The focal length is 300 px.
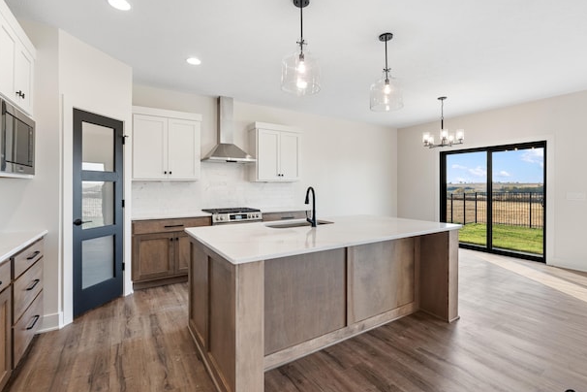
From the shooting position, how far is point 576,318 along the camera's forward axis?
9.41 feet

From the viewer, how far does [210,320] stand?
2085 mm

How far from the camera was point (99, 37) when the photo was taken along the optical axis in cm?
281

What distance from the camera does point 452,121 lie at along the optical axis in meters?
6.03

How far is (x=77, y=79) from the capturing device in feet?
9.28

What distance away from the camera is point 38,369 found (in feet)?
6.69

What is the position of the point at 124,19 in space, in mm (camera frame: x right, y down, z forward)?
(-1442, -1498, 2535)

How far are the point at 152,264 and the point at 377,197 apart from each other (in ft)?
16.3

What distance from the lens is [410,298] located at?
299 centimetres

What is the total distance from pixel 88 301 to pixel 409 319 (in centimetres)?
315

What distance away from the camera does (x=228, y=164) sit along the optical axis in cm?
483

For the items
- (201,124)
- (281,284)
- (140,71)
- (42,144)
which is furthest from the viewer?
(201,124)

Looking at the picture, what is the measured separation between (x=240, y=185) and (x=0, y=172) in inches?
125

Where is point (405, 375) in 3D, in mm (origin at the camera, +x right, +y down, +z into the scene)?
(747, 1203, 2019)

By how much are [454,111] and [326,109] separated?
2.33 meters

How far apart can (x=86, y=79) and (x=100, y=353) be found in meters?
2.50

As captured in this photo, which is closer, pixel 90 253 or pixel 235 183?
pixel 90 253

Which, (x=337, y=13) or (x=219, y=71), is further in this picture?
(x=219, y=71)

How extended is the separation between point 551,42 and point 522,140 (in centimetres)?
257

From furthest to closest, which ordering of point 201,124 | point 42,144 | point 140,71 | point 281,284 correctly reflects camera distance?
point 201,124 → point 140,71 → point 42,144 → point 281,284

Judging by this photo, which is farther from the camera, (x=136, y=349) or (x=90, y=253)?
(x=90, y=253)

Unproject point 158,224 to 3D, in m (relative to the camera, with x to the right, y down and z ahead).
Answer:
(-1.69, 0.36, 3.72)

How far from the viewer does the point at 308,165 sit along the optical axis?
5.82 m
